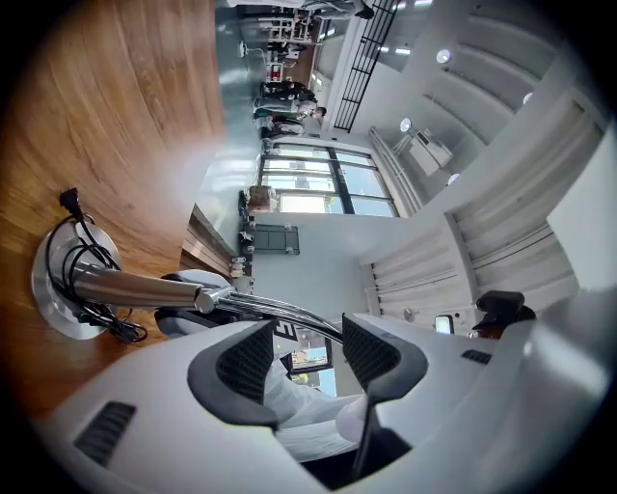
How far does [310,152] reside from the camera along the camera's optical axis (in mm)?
4708

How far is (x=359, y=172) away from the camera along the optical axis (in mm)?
4783

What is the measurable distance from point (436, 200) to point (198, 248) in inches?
108.16

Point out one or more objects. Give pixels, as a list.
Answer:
- post (136, 288)

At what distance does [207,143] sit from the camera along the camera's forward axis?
46.9 centimetres

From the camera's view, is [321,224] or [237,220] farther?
[321,224]

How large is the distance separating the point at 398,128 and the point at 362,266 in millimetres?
6438

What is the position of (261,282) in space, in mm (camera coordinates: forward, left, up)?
(2585, 857, -662)

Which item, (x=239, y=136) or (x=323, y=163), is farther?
(x=323, y=163)

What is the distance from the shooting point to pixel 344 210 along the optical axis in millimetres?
3911

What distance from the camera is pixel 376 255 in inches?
101.45

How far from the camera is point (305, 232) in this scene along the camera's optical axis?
3.12 metres

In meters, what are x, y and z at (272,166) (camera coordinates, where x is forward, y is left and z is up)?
(4.138, 1.113, 2.483)

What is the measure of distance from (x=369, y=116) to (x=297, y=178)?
4.38 metres

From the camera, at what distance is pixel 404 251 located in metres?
2.09

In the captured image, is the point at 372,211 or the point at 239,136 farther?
the point at 372,211

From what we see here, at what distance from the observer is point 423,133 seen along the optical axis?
120.89 inches

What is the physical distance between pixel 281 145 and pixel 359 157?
3036 millimetres
